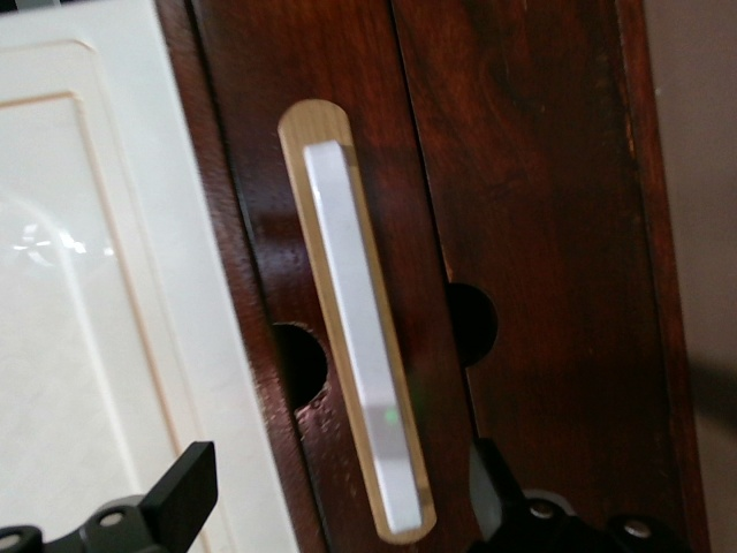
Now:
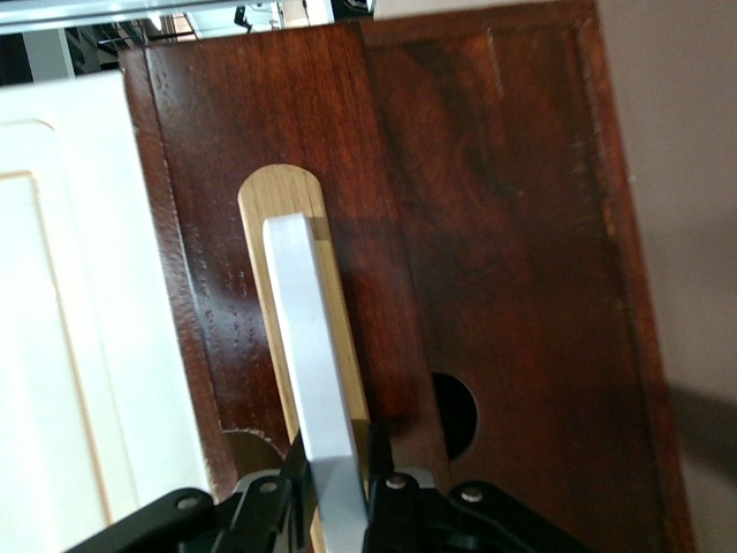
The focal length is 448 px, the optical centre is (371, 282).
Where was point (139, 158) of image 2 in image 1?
[174, 78]
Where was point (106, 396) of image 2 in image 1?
[155, 306]
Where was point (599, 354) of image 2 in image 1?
[615, 266]
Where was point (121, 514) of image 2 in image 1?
[175, 411]
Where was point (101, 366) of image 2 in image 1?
[150, 279]
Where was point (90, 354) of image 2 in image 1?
[139, 267]
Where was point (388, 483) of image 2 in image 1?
on the gripper
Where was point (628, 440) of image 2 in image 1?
[639, 347]
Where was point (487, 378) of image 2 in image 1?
[507, 289]
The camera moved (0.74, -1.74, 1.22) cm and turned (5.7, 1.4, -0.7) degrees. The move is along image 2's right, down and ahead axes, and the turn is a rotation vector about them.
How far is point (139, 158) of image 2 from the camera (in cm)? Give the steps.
In image 1: (174, 78)
Lens distortion: small
Corrected for the turn = (174, 78) rotated by (-5.7, -1.4, 0.7) degrees = (171, 125)
Disparity in y = 125 - 158 = -33 px
Pixels from centre = 125 - 282 = -157 px
Depth = (focal length * move down - pixels from centre * move ahead) / disparity = (448 * (-1.74) - (-157) * 1.22) / (-33) = (-779.52 - (-191.54)) / (-33) = -587.98 / (-33) = 17.8 cm
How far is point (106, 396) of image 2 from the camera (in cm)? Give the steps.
In image 1: (155, 306)
Lens distortion: small
Corrected for the turn = (155, 306) rotated by (-5.7, -1.4, 0.7) degrees = (138, 349)
Disparity in y = 349 - 396 = -47 px
Pixels from centre = 349 - 282 = 67 px
Depth = (focal length * move down - pixels from centre * move ahead) / disparity = (448 * (-1.74) - 67 * 1.22) / (-47) = (-779.52 - 81.74) / (-47) = -861.26 / (-47) = 18.3 cm
